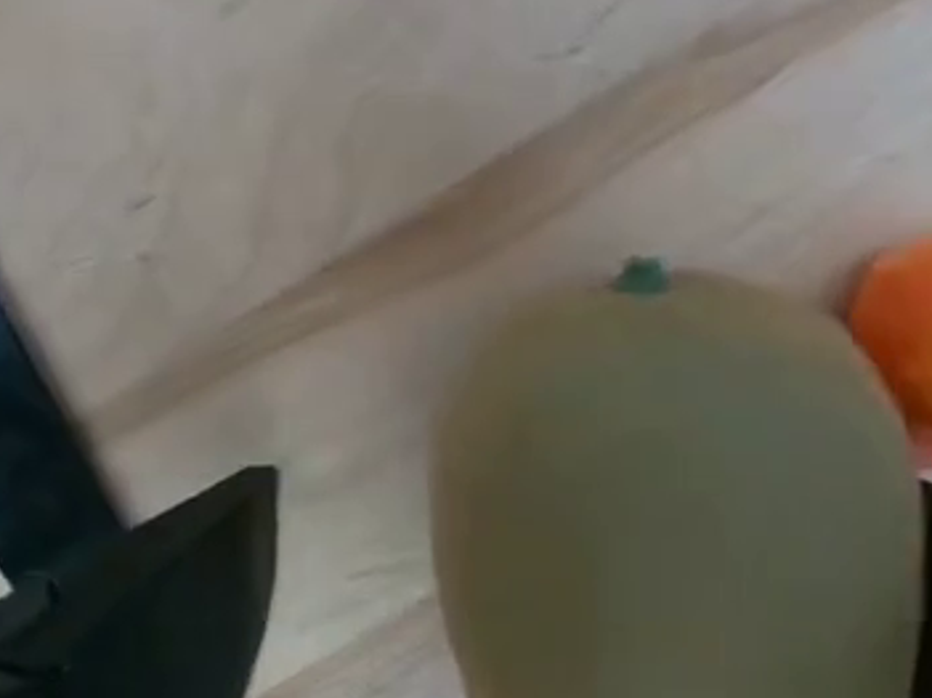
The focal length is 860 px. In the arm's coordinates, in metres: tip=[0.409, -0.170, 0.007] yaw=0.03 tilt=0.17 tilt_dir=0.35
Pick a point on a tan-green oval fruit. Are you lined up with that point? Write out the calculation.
Tan-green oval fruit: at (686, 518)
Where the gripper would land: (556, 492)
Offset right in the image ≈ 0.004 m
Offset up in the image ≈ 0.012 m (as if seen from straight overhead; perspective puts the point's pixel below the landing spot)
Image right, in the arm's axes = (cos(yaw), sin(yaw)) = (cos(0.03), sin(0.03)) = (1.000, 0.030)
Image up, in the arm's axes = (-sin(yaw), cos(yaw)) = (-0.030, 1.000)
Move = offset right × image right + offset up × image up = 0.004 × (1.000, 0.030) + 0.012 × (-0.030, 1.000) = (0.004, 0.012) m
Target = tip + move = (0.409, -0.170) + (0.004, 0.012) = (0.413, -0.158) m
Length of the move = √(0.004² + 0.012²) = 0.013 m
Lined up (within 0.02 m)? 0.013 < 0.02, so yes
